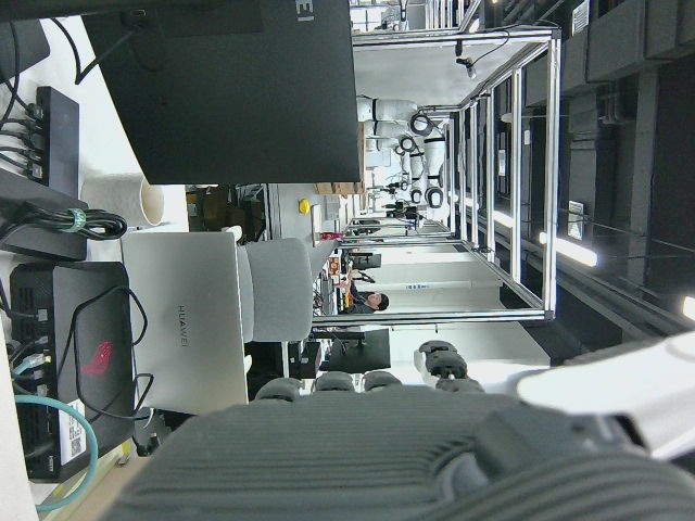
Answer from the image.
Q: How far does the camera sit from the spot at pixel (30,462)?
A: Looks like 0.582 meters.
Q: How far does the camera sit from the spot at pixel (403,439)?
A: Looks like 0.092 meters.
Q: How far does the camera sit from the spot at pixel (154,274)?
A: Looks like 0.811 meters.
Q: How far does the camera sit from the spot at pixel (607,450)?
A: Looks like 0.075 meters.
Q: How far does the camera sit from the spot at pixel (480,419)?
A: Looks like 0.097 meters.
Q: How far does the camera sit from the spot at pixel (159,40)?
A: Looks like 0.615 meters.
